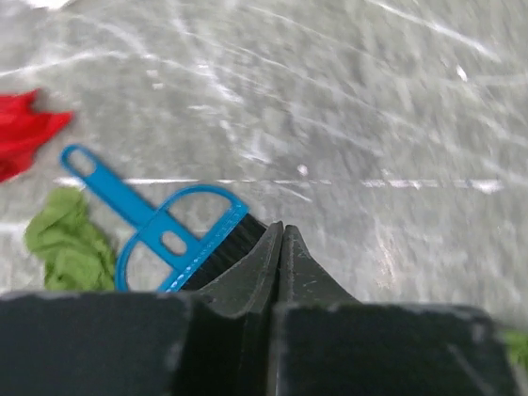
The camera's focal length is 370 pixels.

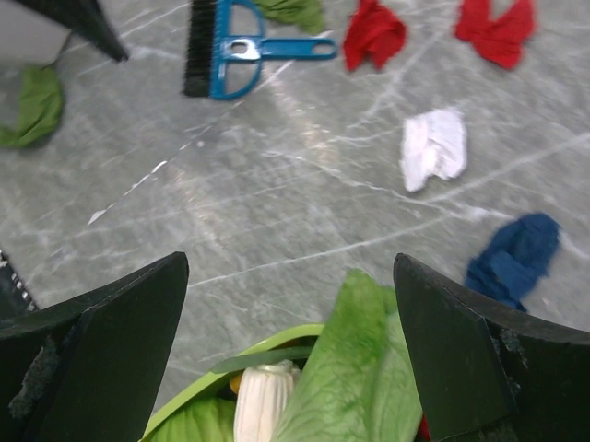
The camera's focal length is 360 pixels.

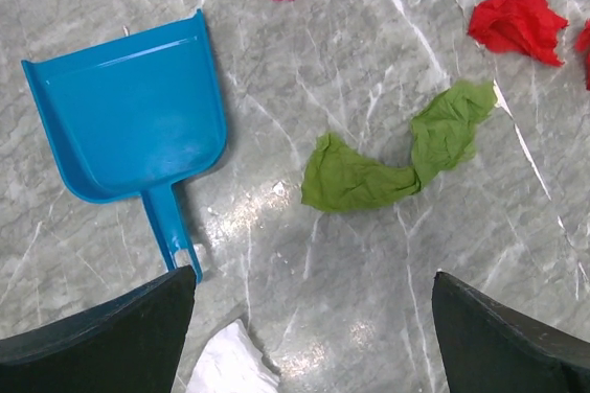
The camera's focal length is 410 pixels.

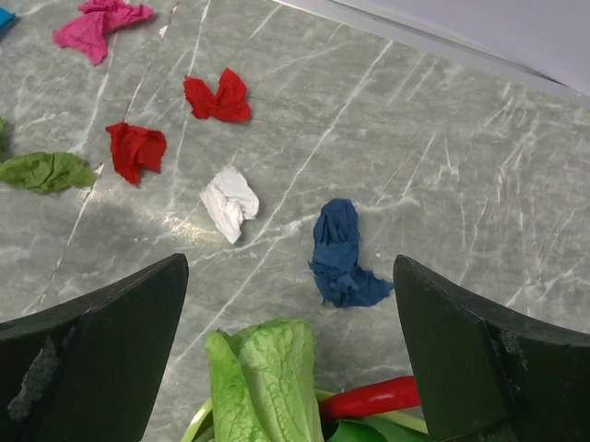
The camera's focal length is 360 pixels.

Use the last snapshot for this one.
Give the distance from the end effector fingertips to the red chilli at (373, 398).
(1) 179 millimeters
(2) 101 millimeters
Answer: 1
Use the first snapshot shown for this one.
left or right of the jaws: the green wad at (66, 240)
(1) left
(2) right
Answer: 1
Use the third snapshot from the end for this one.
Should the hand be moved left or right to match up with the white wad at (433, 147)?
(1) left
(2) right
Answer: 2
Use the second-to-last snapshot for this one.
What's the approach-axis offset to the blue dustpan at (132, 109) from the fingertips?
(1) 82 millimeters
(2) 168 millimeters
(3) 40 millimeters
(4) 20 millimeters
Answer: 2
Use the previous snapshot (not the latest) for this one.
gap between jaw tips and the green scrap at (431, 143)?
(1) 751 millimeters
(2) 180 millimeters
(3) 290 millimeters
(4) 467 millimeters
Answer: 2
